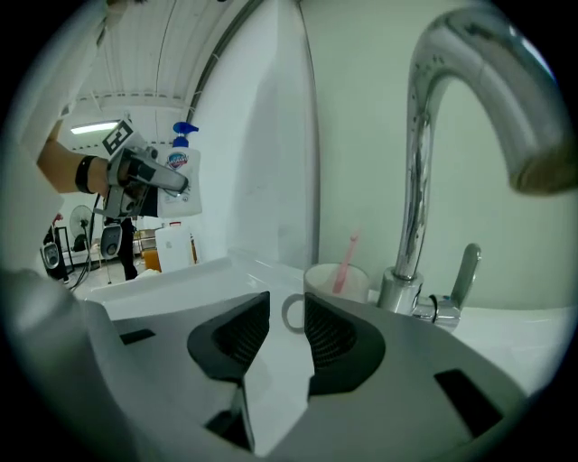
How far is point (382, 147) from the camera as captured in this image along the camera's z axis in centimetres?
25.3

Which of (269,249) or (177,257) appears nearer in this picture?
(269,249)

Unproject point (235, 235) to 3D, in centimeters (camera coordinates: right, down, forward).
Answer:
(-21.6, 2.7, 52.7)

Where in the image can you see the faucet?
(424, 163)

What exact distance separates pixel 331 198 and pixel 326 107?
28.4cm

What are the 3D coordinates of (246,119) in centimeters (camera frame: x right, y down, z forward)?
(-15.3, -39.1, 39.6)

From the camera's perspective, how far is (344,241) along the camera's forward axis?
348mm

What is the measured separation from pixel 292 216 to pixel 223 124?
63.7 centimetres

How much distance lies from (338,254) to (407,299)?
0.819 ft

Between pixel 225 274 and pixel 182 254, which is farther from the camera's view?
pixel 182 254

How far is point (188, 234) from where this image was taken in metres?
1.163

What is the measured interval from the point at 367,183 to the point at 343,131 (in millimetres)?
161

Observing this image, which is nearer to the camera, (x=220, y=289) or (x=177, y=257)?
(x=220, y=289)

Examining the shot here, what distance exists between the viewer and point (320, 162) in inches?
14.56

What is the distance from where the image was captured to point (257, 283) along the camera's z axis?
368 millimetres

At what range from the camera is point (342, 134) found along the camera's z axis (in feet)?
1.020

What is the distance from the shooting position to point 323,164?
1.188ft

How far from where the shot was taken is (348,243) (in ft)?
1.117
